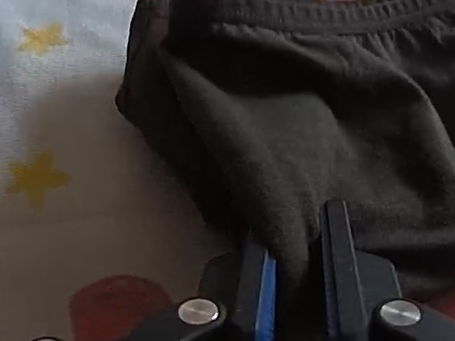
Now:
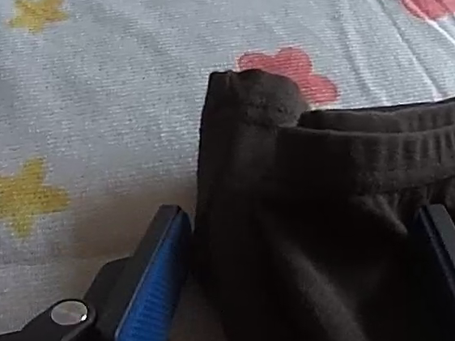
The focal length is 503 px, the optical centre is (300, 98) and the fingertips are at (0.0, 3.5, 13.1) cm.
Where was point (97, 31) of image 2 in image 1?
[91, 54]
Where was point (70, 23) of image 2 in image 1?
[69, 47]
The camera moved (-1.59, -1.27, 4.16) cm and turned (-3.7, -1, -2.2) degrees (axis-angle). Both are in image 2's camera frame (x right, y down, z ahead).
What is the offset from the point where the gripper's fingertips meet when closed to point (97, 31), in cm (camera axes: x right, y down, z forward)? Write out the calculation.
In image 1: (91, 54)
Lens distortion: large, but it has little effect on this depth
Corrected for the turn = (91, 54) rotated by (3.7, 1, 2.2) degrees = (102, 14)
Shift in y = 14 - 31 = -17 px
Pixels from centre = 14 - 98 = -84 px
Depth = (focal length * move down - pixels from centre * move ahead) / shift = (503 * (-1.27) - (-84) * 4.16) / (-17) = (-638.81 - (-349.44)) / (-17) = -289.37 / (-17) = 17.0 cm
Right of the camera ≈ -7.4 cm
Down from the camera ≈ -2.4 cm
Offset = (right, down, depth) - fingertips = (-7.4, -2.4, 17.0) - (0.0, 3.5, 13.1) = (-7.4, -5.9, 3.9) cm
Is that point where the fingertips would close? no
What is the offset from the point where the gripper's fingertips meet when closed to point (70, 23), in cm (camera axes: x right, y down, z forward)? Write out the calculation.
In image 1: (69, 47)
Lens distortion: too large to triangulate
Depth ≈ 16.8 cm
Right of the camera ≈ -8.3 cm
Down from the camera ≈ -2.7 cm
Offset = (right, down, depth) - fingertips = (-8.3, -2.7, 16.8) - (0.0, 3.5, 13.1) = (-8.3, -6.2, 3.7) cm
Is that point where the fingertips would close? no
